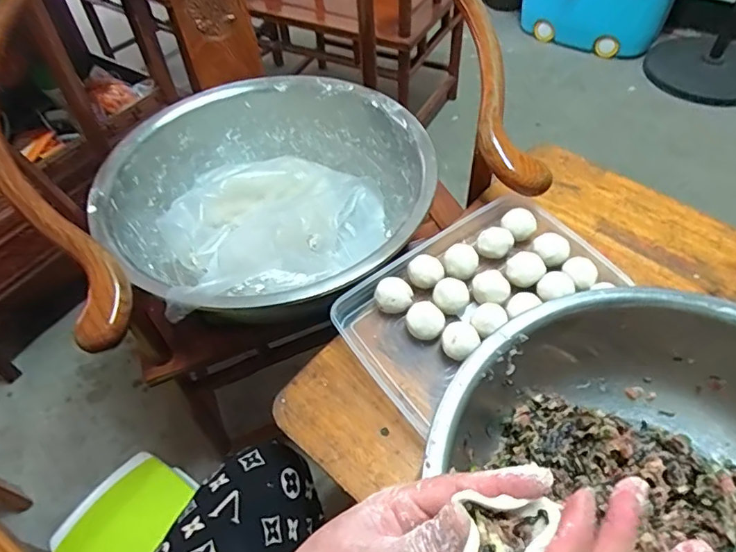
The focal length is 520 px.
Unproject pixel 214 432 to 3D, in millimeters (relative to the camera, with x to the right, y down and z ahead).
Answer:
(-306, 314, 1031)

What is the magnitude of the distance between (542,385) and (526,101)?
1347mm

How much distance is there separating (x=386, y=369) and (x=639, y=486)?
1.227 ft

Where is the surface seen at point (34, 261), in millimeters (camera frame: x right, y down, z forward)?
(-691, -29, 1075)

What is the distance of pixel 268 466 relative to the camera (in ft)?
1.979

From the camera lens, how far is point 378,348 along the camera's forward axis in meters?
0.615

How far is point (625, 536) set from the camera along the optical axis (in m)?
0.234

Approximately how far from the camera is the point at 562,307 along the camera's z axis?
49.0cm

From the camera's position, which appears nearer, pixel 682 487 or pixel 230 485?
pixel 682 487

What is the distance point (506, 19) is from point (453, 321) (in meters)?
1.770

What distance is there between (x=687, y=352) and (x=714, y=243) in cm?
22.4

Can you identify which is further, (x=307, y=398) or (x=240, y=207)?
(x=240, y=207)

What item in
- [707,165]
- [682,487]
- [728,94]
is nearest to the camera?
[682,487]

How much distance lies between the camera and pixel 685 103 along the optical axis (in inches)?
63.74

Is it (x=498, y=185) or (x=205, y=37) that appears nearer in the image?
(x=498, y=185)

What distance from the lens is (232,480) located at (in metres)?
0.583

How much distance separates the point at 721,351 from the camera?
0.501 m

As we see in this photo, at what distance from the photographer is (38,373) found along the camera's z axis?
47.33 inches

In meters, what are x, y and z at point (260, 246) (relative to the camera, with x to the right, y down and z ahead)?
(-0.138, -0.037, 0.672)

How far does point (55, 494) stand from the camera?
3.328ft

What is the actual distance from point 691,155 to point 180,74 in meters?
1.720

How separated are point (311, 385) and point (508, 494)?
1.240ft

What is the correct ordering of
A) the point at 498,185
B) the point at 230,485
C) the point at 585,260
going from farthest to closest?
1. the point at 498,185
2. the point at 585,260
3. the point at 230,485
